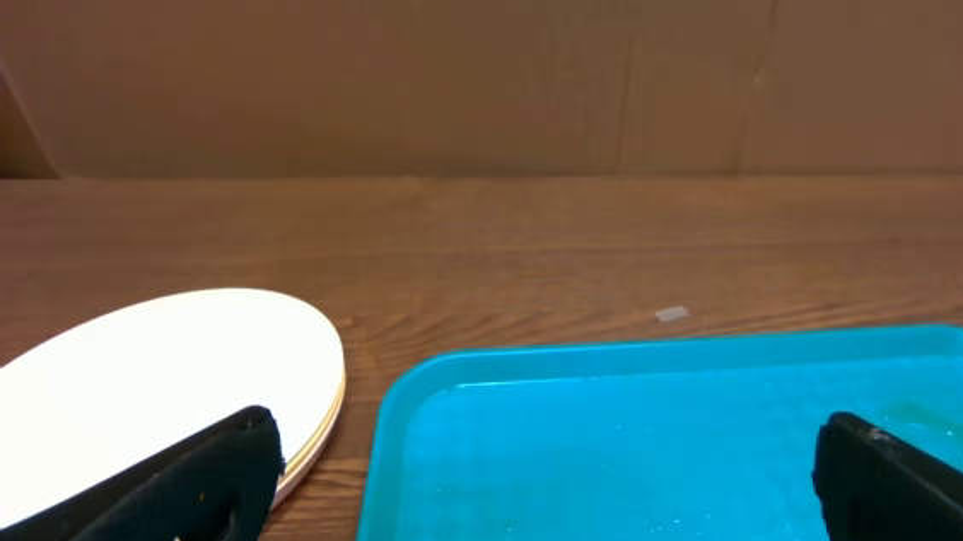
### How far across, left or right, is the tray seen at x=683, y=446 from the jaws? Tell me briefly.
Estimate: 2.9 inches right.

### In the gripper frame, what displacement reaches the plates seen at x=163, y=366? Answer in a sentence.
Move the gripper 9.0 inches left, 5.4 inches down and 7.4 inches forward.

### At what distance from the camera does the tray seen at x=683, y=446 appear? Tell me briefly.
Estimated at 11.8 inches.

